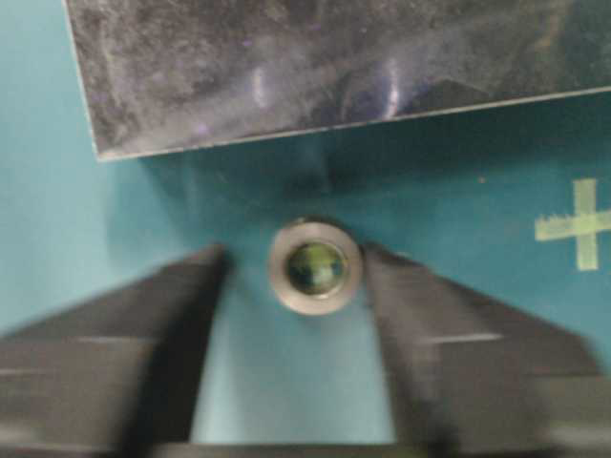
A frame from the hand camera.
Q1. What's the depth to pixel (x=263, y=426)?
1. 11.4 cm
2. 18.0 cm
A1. 2

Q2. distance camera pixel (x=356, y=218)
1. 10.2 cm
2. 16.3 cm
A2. 2

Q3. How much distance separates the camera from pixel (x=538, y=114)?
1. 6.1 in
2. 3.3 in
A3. 1

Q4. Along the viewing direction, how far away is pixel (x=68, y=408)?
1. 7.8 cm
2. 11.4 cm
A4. 1

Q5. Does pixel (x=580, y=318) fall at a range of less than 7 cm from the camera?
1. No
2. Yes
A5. 1

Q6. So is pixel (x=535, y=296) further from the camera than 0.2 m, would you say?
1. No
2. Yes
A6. 1

